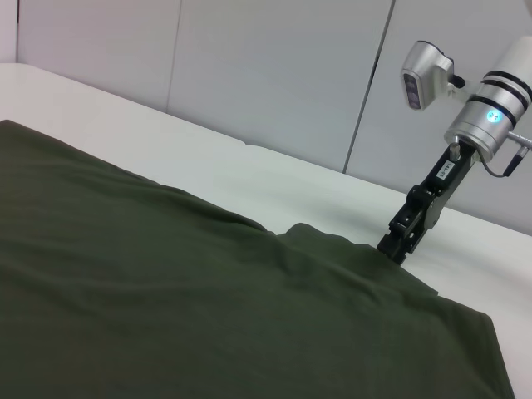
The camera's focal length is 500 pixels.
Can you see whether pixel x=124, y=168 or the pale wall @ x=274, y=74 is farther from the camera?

The pale wall @ x=274, y=74.

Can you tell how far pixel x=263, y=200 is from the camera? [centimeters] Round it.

Roughly 71cm.

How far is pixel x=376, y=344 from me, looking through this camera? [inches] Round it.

Roughly 17in.

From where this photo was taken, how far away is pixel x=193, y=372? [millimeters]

Roughly 364mm.

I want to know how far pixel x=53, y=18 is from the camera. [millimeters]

Roughly 1080mm.

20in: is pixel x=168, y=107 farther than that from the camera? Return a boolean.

True

